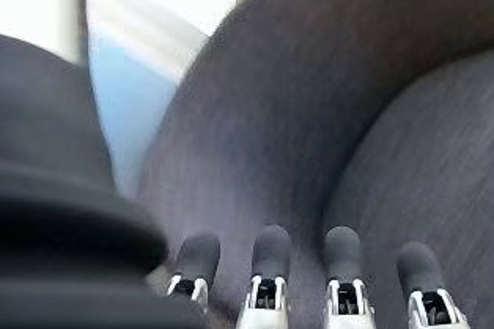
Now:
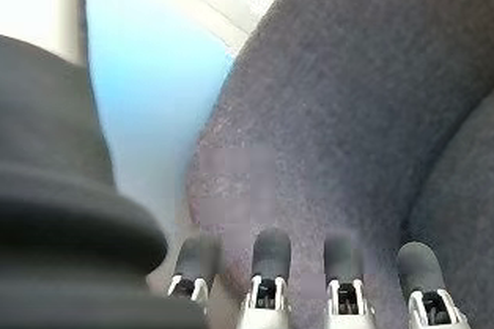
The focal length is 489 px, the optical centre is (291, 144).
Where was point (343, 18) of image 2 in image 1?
[264, 53]
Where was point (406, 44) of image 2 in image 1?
[315, 73]
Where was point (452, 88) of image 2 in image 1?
[353, 106]
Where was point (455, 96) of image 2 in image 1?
[356, 112]
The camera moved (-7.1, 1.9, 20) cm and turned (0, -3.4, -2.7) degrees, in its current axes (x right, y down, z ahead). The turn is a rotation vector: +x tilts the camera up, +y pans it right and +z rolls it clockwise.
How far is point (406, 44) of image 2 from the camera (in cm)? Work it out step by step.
In image 1: (315, 73)
Lens distortion: small
With the camera's turn undone = (315, 73) rotated by (0, 3.4, 2.7) degrees = (348, 75)
Parallax in x = 348 - 406 = -58 px
Pixels from centre = 348 - 291 = 57 px
Depth = (focal length · move right - pixels from centre · move ahead) / parallax = (489 · (-7.1) - 57 · 20) / (-58) = (-3471.9 - 1140) / (-58) = -4611.9 / (-58) = 79.5 cm
